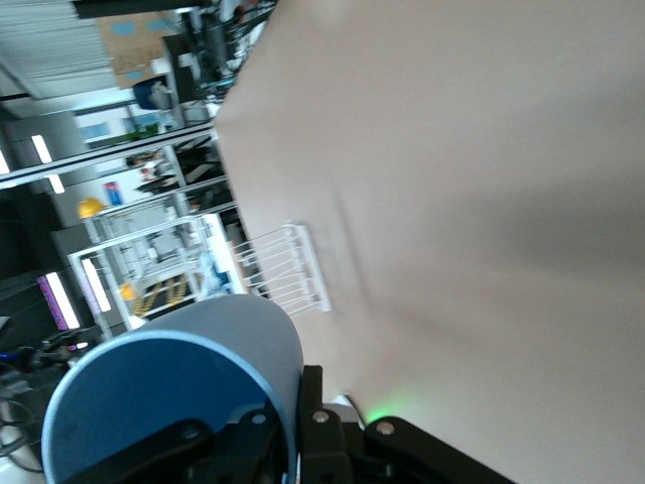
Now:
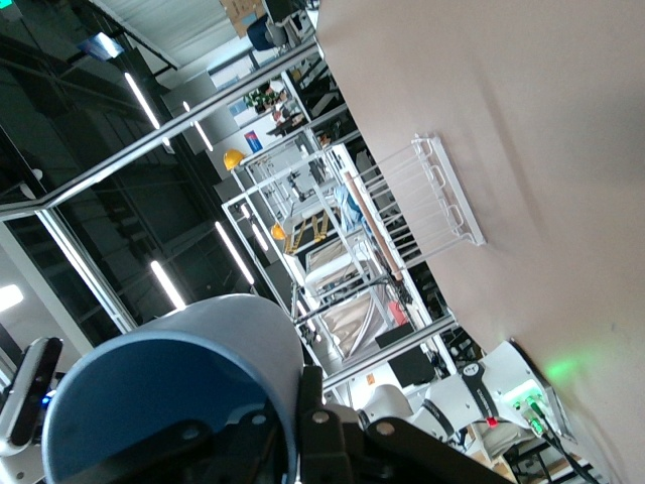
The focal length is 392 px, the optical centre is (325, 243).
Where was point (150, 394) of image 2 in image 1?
moved
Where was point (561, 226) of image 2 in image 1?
[379, 297]
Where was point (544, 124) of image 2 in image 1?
[371, 231]
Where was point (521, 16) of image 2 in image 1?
[361, 167]
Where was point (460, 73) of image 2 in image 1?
[325, 186]
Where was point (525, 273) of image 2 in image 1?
[357, 333]
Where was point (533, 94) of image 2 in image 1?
[366, 211]
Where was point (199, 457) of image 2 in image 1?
on the gripper
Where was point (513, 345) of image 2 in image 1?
[347, 397]
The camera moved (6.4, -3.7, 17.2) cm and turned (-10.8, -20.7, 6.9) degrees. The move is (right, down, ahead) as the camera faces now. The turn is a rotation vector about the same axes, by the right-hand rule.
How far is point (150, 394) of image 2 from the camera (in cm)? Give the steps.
Same point in image 1: it moved, so can't triangulate
Depth by eye ≈ 17.0 cm
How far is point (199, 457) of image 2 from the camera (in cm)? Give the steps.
Same point in image 1: it moves with the camera, so can't triangulate
Depth by eye ≈ 10.5 cm
